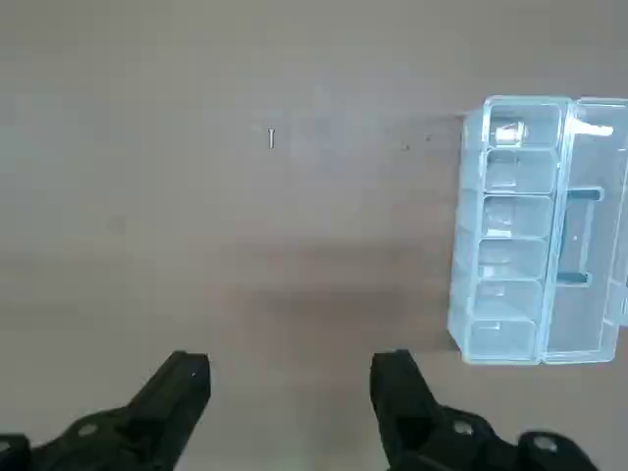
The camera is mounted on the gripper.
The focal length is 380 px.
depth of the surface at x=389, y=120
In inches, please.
22.2 in.
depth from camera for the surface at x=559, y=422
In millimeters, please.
645 mm.
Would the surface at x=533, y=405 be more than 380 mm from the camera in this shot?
Yes.
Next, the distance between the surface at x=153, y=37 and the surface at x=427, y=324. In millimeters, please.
604 mm.
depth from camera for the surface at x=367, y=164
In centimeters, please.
57.4 cm.
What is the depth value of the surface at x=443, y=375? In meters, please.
0.631 m.
